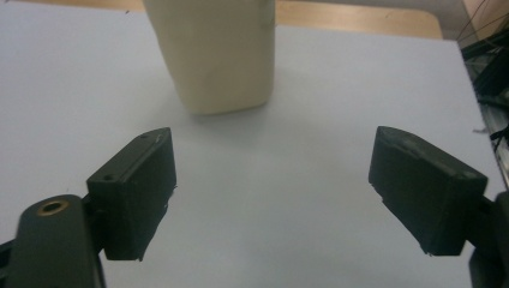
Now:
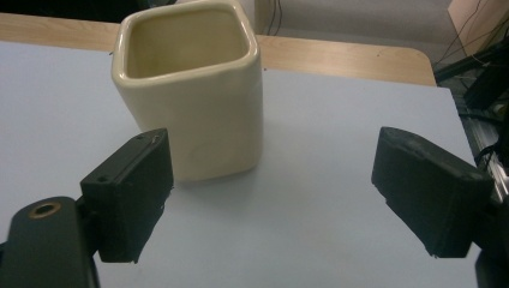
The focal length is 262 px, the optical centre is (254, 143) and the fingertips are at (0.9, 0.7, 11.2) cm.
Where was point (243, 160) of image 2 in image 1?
[254, 94]
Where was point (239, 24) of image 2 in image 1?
out of view
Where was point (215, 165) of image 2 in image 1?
[228, 94]
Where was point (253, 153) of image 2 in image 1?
[265, 88]
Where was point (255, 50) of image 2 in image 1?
out of view
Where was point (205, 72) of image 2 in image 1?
out of view
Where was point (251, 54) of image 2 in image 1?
out of view
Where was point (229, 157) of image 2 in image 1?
[242, 87]
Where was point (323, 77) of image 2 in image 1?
[332, 31]
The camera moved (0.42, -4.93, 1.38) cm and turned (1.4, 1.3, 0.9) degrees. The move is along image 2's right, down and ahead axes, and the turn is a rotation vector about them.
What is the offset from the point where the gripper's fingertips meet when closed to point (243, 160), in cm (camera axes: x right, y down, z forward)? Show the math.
In image 1: (254, 94)
Lens distortion: small
Corrected for the turn = (254, 94) rotated by (-1.4, -1.3, -0.9) degrees = (247, 101)
Disparity in y = 101 - 160 = -59 px
Pixels from centre = 101 - 143 = -42 px
Depth = (focal length * move down - pixels from centre * move ahead) / disparity = (262 * (-4.93) - (-42) * 1.38) / (-59) = (-1291.66 - (-57.96)) / (-59) = -1233.7 / (-59) = 20.9 cm
Right of the camera = (x - centre x) * depth / focal length = (243 - 254) * 20.9 / 262 = -0.9 cm
Down from the camera = (y - centre y) * depth / focal length = (160 - 143) * 20.9 / 262 = 1.4 cm
From the fingertips = (right, down, depth) - fingertips = (-0.9, 1.4, 20.9) - (0.9, 0.7, 11.2) = (-1.8, 0.7, 9.7) cm
Between the fingers? no
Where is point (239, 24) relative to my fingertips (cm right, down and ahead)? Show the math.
In image 1: out of view, so can't triangulate
Estimated depth ~ 16.5 cm
Right of the camera = (x - centre x) * depth / focal length = (239 - 254) * 16.5 / 262 = -0.9 cm
Down from the camera = (y - centre y) * depth / focal length = (24 - 143) * 16.5 / 262 = -7.5 cm
From the fingertips = (right, down, depth) - fingertips = (-0.9, -7.5, 16.5) - (0.9, 0.7, 11.2) = (-1.8, -8.2, 5.3) cm
Between the fingers? no
